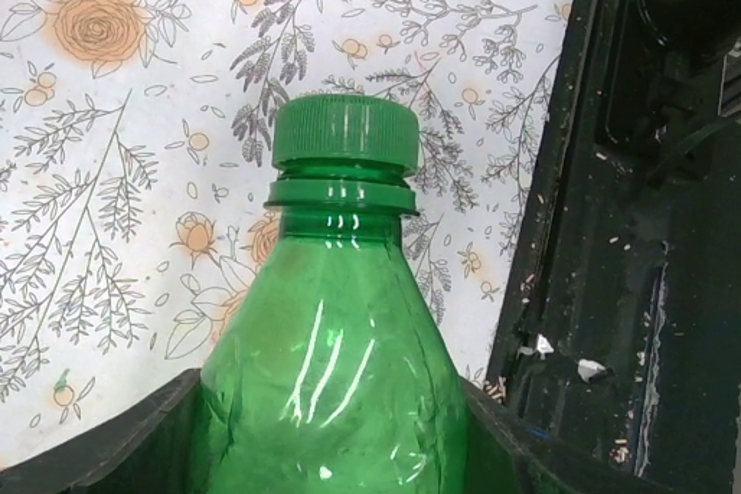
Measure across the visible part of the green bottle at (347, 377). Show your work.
True size ≈ 5.2 cm
Edges: (202, 375), (458, 379)
Apparent size = √((458 − 202)² + (379 − 375)²) = 256 px
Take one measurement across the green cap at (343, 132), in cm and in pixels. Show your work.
True size ≈ 2.9 cm
Edges: (275, 129), (418, 137)
Apparent size = √((418 − 275)² + (137 − 129)²) = 143 px
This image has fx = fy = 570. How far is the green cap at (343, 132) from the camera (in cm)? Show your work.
Depth = focal length × true size / apparent size = 570 × 2.9 / 143 = 11.6 cm
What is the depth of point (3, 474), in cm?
8.2
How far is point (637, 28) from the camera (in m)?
0.334
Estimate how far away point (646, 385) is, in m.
0.290
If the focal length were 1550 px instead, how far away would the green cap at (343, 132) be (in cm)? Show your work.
Depth = focal length × true size / apparent size = 1550 × 2.9 / 143 = 31.4 cm
